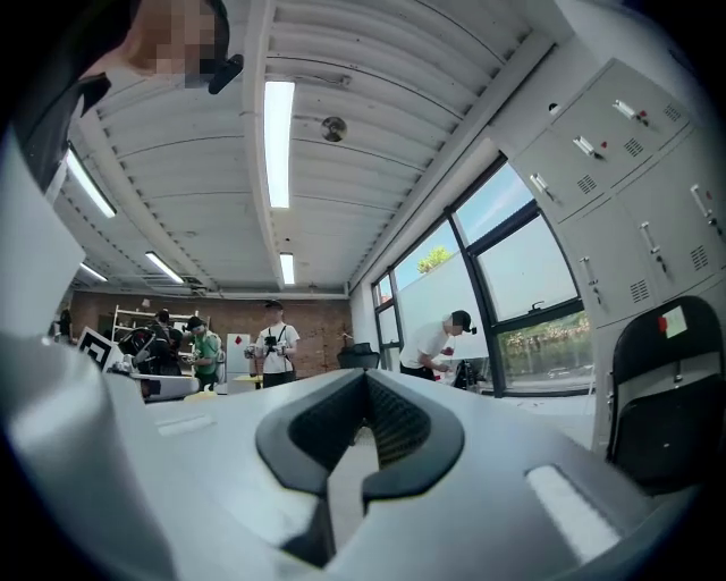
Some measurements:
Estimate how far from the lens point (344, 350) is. 3.911 meters
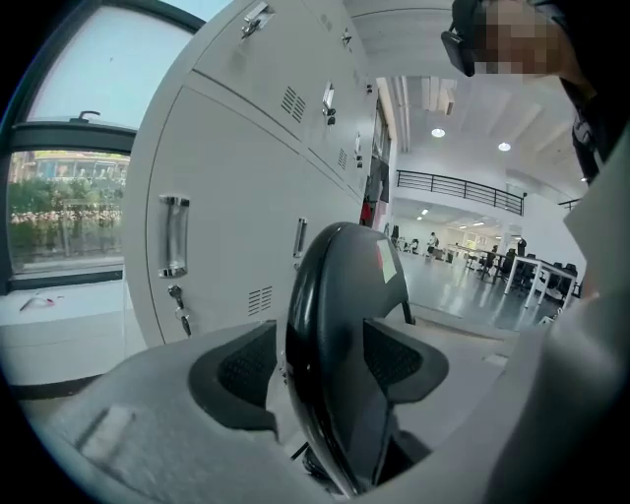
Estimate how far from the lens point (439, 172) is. 4.834 meters
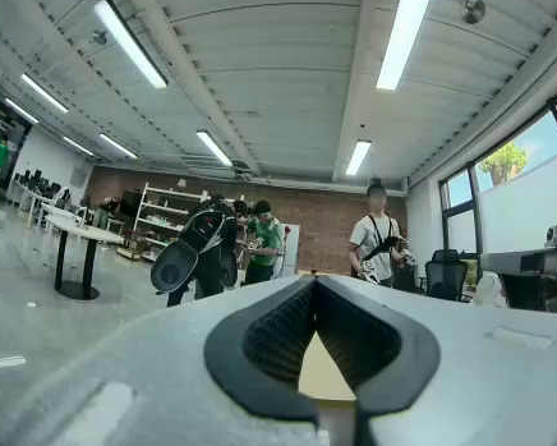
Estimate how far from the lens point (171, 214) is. 4.614 meters
